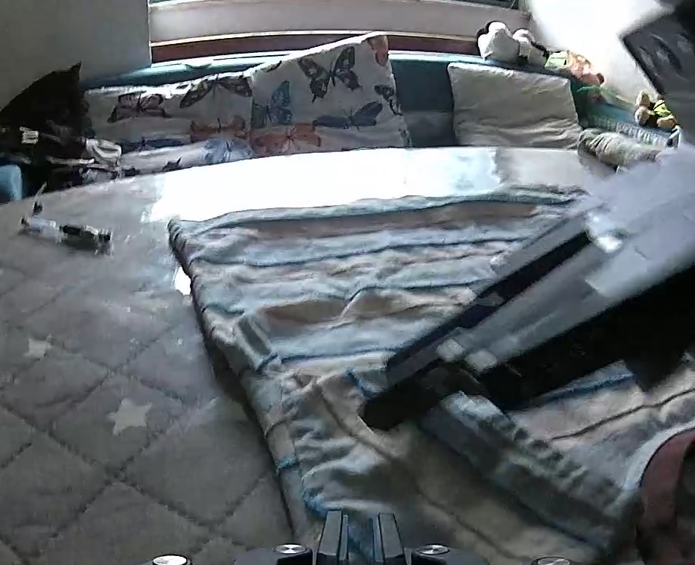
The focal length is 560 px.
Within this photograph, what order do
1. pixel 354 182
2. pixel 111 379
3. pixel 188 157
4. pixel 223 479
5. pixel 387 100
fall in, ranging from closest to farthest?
1. pixel 223 479
2. pixel 111 379
3. pixel 354 182
4. pixel 188 157
5. pixel 387 100

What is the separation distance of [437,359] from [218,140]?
186.0 centimetres

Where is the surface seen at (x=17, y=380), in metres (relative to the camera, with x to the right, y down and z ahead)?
(-0.189, 0.047, 0.272)

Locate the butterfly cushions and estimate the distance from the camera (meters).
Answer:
[325, 90], 2.001 meters

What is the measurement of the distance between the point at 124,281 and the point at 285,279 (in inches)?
4.73

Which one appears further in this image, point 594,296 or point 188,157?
point 188,157

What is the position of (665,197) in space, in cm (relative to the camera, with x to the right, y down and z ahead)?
(10.2, -3.2, 15.8)

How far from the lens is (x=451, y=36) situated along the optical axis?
9.304 ft

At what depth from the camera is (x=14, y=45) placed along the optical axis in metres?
1.741

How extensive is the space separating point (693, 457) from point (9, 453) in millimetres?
323

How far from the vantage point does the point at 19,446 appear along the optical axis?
22.5 cm

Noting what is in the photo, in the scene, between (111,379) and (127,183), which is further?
(127,183)

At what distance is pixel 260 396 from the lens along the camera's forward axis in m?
0.243

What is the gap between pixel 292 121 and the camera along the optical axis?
1983mm

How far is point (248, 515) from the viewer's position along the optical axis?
194mm

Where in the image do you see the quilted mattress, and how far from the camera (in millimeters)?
(42, 433), 233 millimeters

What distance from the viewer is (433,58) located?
2.244 m

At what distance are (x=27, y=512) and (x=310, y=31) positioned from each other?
264.5 centimetres

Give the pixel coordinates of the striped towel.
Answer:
(355,284)

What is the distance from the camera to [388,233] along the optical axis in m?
0.448
